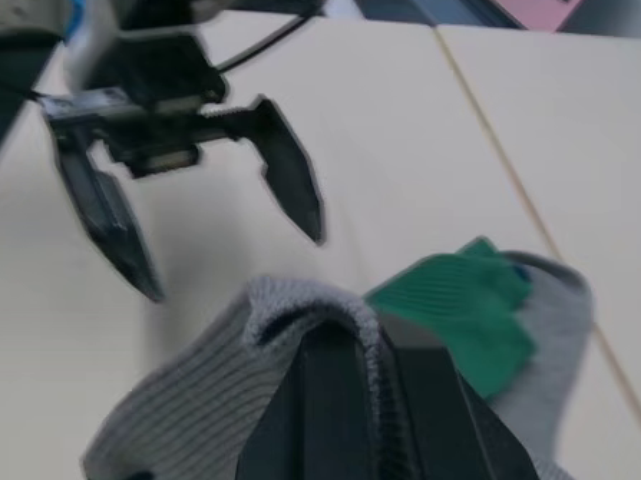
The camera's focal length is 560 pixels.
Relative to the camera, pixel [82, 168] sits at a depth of 221 millimetres.
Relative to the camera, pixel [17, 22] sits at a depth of 269 millimetres.
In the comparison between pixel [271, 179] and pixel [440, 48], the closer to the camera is pixel [271, 179].
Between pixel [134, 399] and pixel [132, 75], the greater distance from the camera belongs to pixel [132, 75].
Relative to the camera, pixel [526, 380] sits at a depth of 289 millimetres.
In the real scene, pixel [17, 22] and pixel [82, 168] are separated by 103 millimetres, point to point.
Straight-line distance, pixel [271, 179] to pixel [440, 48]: 421 millimetres.
